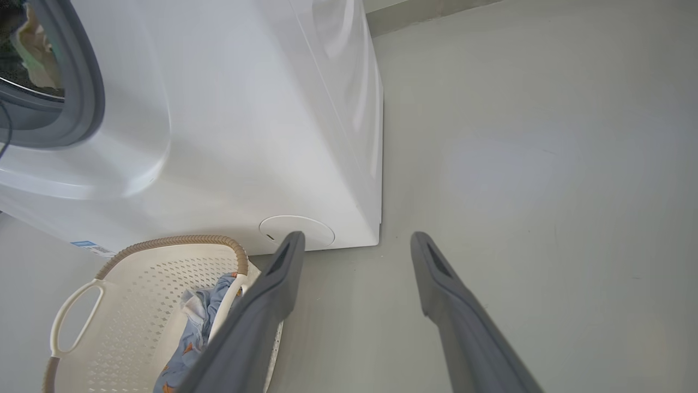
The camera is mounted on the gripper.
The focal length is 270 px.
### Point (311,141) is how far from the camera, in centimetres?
23.3 centimetres

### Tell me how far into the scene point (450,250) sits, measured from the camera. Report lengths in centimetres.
37.6 centimetres

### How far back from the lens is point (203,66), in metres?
0.183 metres

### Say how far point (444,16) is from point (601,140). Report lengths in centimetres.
55.5 centimetres

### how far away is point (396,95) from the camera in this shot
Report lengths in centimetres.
61.4 centimetres

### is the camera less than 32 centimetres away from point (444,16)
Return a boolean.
false

